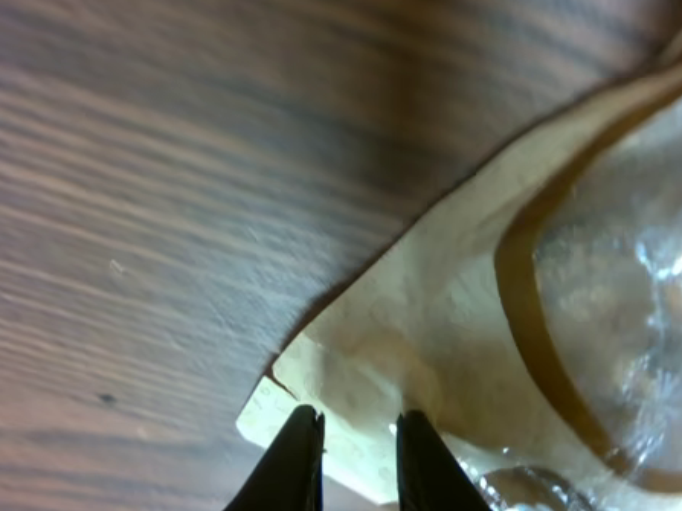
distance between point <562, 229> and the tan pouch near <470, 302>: 2.4 centimetres.
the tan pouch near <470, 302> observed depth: 10.2 centimetres.
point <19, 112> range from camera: 9.5 centimetres.
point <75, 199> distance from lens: 10.2 centimetres.
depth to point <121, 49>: 8.7 centimetres.
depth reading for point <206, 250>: 10.4 centimetres.
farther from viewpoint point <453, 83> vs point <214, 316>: Point <214, 316>.
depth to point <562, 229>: 9.2 centimetres.
